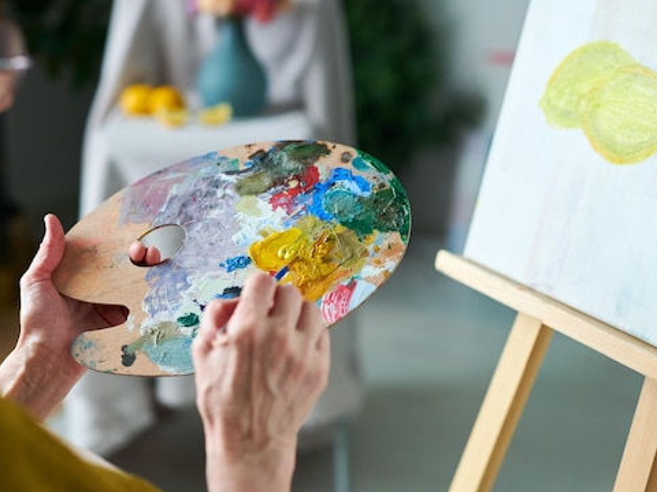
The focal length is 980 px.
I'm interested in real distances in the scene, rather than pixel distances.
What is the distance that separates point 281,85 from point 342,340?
614 millimetres

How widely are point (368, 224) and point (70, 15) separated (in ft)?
9.66

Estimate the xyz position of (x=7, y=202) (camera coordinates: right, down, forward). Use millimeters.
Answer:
(-1147, -154, 3458)

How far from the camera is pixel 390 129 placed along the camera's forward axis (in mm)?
3809

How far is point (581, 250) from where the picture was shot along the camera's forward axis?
117 centimetres

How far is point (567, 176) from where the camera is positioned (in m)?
1.20

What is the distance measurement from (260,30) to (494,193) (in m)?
1.17

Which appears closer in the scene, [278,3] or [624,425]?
[278,3]

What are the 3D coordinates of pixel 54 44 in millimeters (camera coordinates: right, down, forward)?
(-1007, -741, 3561)

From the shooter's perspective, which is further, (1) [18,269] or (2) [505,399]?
(1) [18,269]

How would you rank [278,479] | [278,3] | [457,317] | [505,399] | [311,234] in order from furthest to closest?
[457,317] > [278,3] > [505,399] > [311,234] > [278,479]

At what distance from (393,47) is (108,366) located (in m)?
2.94

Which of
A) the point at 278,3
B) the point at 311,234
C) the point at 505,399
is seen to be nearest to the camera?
the point at 311,234

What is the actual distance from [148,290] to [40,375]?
14cm

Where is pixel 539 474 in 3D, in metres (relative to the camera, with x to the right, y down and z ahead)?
(0.53, 0.58, 2.46)

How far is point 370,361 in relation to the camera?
309 cm

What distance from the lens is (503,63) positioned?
12.5 feet

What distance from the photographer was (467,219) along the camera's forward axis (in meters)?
3.75

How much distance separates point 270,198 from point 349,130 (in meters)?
1.30

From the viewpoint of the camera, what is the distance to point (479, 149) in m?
3.78

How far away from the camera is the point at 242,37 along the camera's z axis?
221 cm

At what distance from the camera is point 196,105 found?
231 centimetres

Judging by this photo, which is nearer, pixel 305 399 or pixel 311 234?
pixel 305 399
